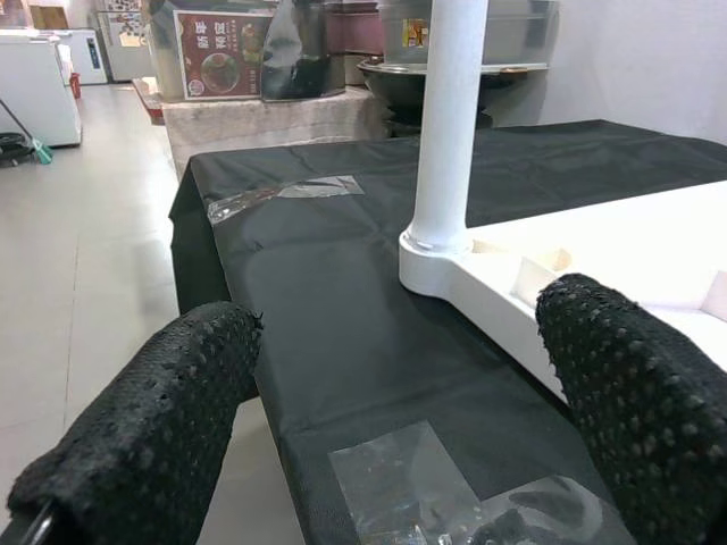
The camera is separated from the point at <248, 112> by 47.0 in.
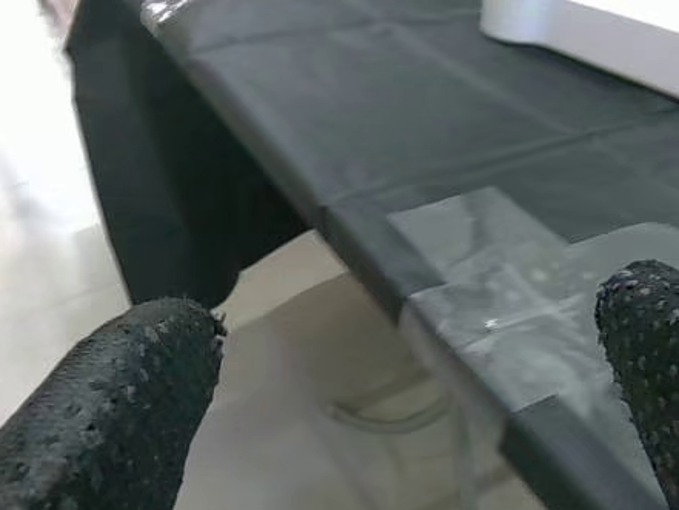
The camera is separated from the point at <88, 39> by 30.0 in.
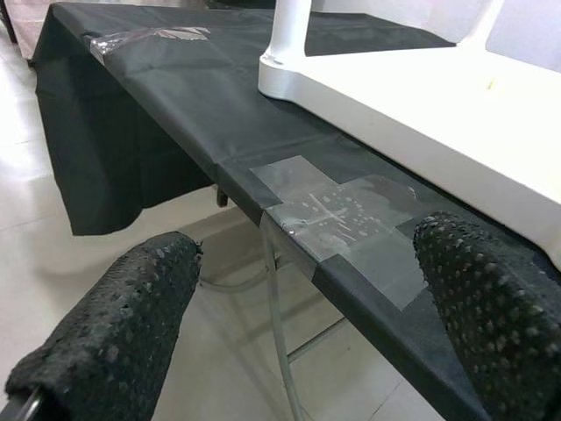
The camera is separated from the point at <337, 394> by 33.9 in.
